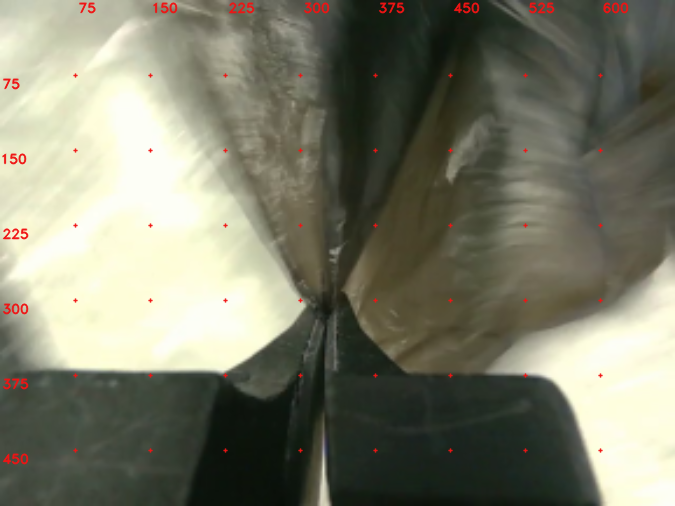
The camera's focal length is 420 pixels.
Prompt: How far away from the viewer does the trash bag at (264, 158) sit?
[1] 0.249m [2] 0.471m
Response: 1

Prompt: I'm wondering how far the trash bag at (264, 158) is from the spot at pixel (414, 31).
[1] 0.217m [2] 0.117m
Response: 2

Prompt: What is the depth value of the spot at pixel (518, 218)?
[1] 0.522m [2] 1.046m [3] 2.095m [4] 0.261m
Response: 4

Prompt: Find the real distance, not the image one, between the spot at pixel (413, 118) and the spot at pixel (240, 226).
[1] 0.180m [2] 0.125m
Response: 2

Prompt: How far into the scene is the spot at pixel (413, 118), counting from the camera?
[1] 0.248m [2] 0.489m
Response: 1

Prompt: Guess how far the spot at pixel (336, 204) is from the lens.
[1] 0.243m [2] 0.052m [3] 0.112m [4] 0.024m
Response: 1

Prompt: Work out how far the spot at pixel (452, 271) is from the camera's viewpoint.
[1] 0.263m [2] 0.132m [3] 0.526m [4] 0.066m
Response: 1

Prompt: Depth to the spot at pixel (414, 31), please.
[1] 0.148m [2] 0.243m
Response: 2

